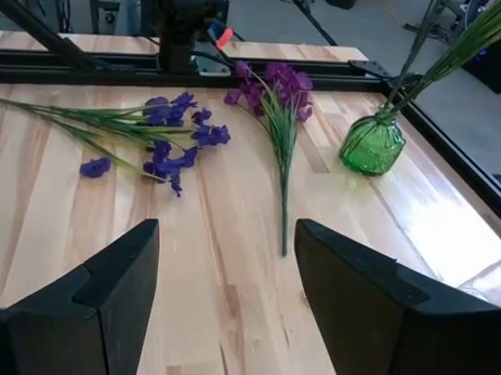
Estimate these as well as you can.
Question: Is it false that the green vase @ <373, 143> sits left of the photo's centre?
Answer: yes

Question: If the green vase @ <373, 143> shifted slightly left in the frame, would the horizontal distance between the green vase @ <373, 143> and the dark blue-violet sprig @ <275, 94> shrink?
Answer: yes

